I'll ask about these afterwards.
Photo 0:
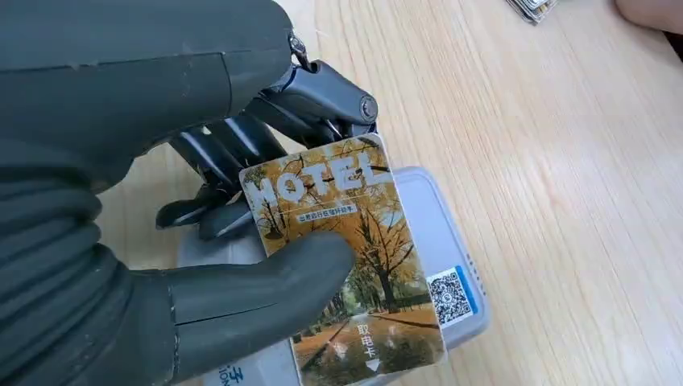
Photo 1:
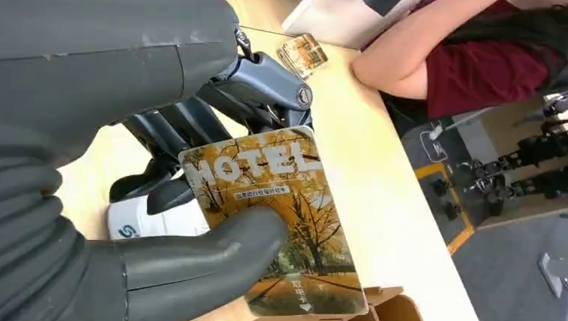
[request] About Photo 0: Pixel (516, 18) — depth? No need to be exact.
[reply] 35 centimeters.
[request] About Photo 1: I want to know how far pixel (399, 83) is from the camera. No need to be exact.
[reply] 58 centimeters.
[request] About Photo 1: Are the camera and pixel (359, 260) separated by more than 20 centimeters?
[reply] Yes.
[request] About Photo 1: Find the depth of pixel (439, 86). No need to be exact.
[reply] 58 centimeters.
